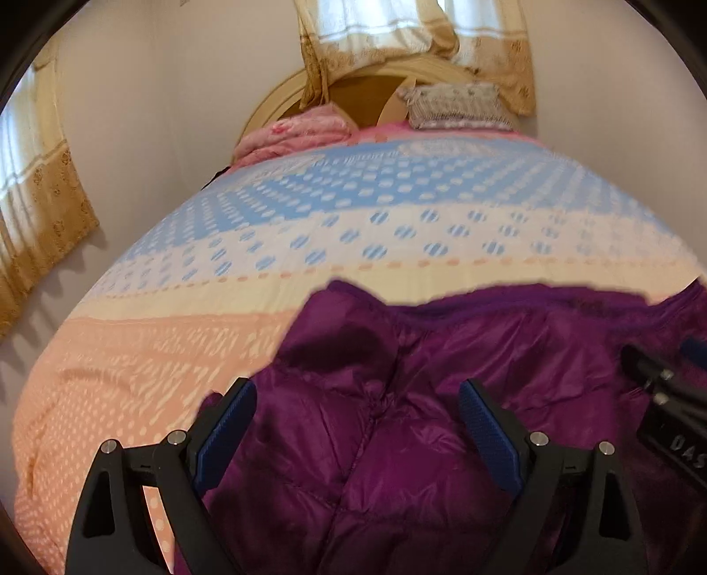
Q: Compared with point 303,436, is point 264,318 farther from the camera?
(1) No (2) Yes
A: 2
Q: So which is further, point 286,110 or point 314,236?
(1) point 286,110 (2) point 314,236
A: 1
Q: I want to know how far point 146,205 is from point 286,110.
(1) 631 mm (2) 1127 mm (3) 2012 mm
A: 2
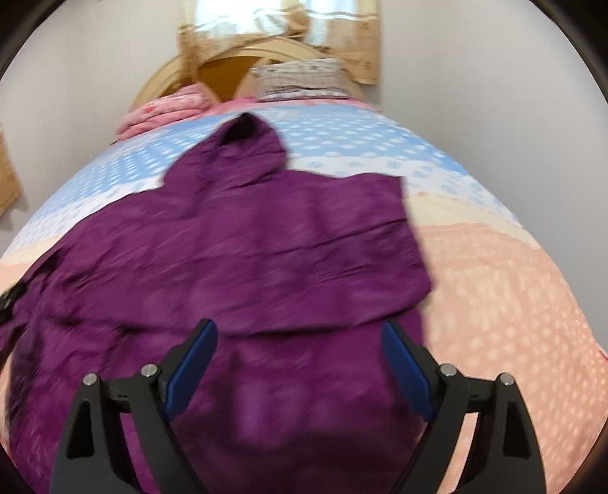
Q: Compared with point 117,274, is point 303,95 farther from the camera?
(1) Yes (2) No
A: 1
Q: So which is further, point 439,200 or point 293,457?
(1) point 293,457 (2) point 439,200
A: 2
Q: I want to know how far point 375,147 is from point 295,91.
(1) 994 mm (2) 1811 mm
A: 1
